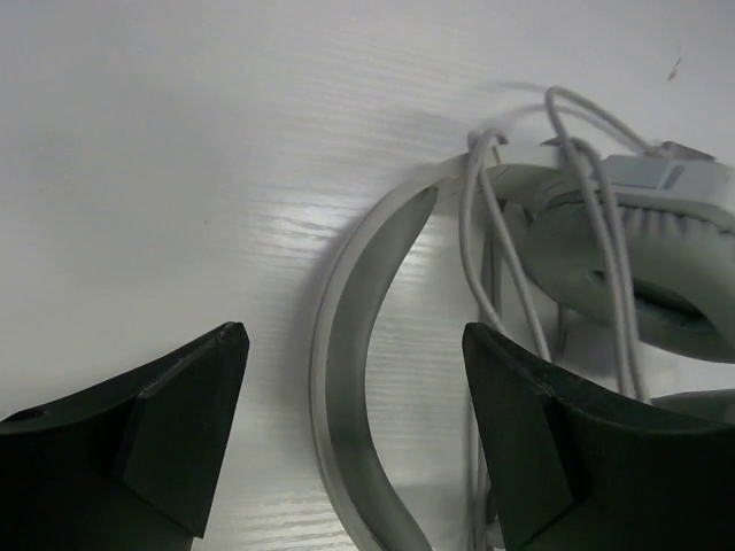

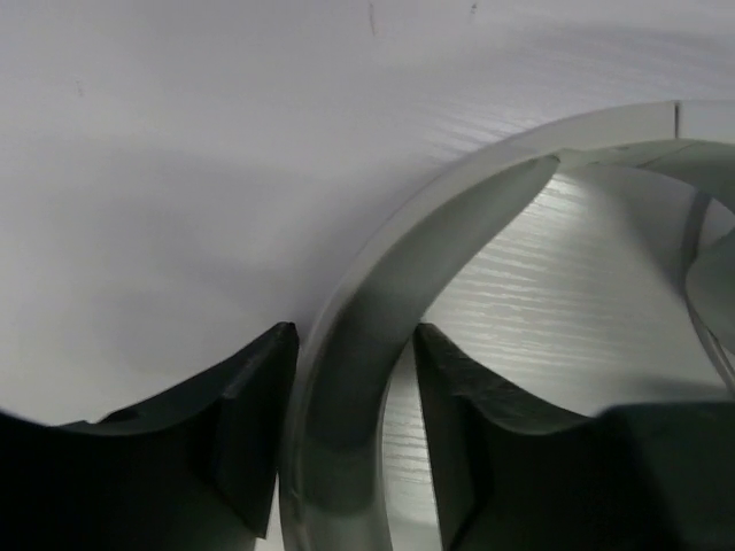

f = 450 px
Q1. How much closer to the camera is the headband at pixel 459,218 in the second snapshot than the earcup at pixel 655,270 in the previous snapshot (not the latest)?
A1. 32mm

